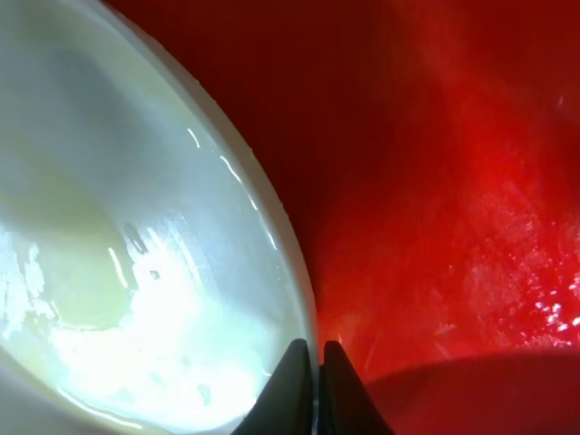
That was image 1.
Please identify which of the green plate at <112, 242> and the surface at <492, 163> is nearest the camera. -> The surface at <492, 163>.
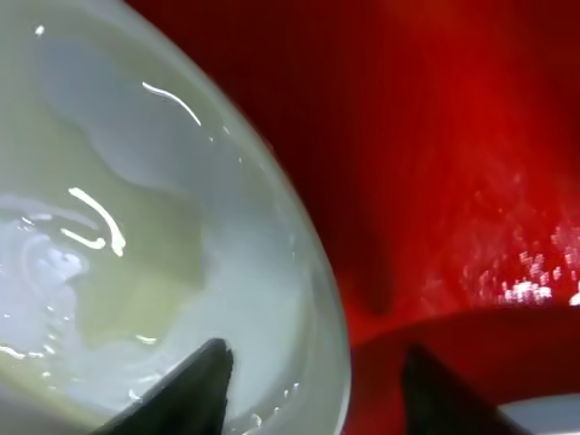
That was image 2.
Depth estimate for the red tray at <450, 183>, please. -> 8.5cm.
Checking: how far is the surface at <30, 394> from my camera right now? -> 15.9cm.
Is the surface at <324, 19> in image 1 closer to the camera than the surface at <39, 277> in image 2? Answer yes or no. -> Yes.
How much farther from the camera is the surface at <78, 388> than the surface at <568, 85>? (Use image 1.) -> 9.8cm.
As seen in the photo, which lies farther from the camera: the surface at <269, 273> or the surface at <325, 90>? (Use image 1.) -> The surface at <269, 273>.
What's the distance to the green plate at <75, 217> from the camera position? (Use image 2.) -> 11.5cm.
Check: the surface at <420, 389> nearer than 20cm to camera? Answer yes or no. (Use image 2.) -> Yes.
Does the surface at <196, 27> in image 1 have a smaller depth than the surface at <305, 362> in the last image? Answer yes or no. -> Yes.
